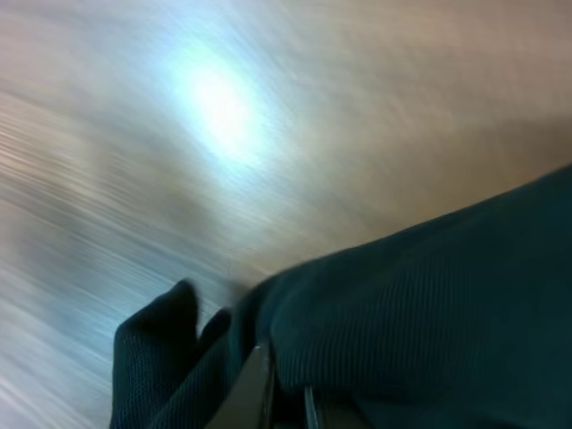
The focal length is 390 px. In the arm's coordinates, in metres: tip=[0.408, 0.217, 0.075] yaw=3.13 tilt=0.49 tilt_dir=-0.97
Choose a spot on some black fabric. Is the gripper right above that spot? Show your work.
Black fabric: at (491, 321)
Spot straight below the gripper: (350, 284)
Gap right in the picture ~ 0.055 m
Gap up in the picture ~ -0.005 m
Picture right, in the arm's axes = (cos(yaw), sin(yaw)) = (cos(3.13), sin(3.13)) = (-1.000, 0.012)
Picture up, in the arm's axes = (-sin(yaw), cos(yaw)) = (-0.012, -1.000)
Move = gap right * picture right + gap up * picture up = 0.055 * (-1.000, 0.012) + (-0.005) * (-0.012, -1.000) = (-0.055, 0.006) m
Target = tip + move = (0.408, 0.217) + (-0.055, 0.006) = (0.353, 0.223) m
Length of the move = sqrt((-0.055)**2 + 0.006**2) = 0.055 m
Lined up (within 0.02 m)? 0.055 >= 0.02, so no
